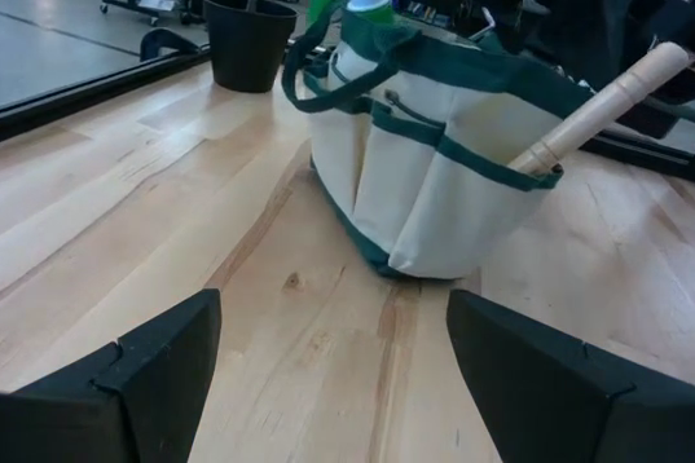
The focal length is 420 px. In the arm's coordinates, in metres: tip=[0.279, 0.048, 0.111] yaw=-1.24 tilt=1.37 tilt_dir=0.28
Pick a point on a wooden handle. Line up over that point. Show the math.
Wooden handle: at (606, 107)
Going straight down, the gripper lands: below the image
Offset right in the image ≈ 0.126 m
Offset up in the image ≈ 0.112 m
Image right, in the arm's axes = (cos(yaw), sin(yaw)) = (cos(-1.24), sin(-1.24)) = (0.325, -0.946)
Image up, in the arm's axes = (-sin(yaw), cos(yaw)) = (0.946, 0.325)
Move = offset right × image right + offset up × image up = 0.126 × (0.325, -0.946) + 0.112 × (0.946, 0.325) = (0.147, -0.083) m
Target = tip + move = (0.279, 0.048) + (0.147, -0.083) = (0.426, -0.035) m
Distance to move = √(0.147² + (-0.083)²) = 0.169 m
Already lined up (within 0.02 m)? 0.169 ≥ 0.02, so no
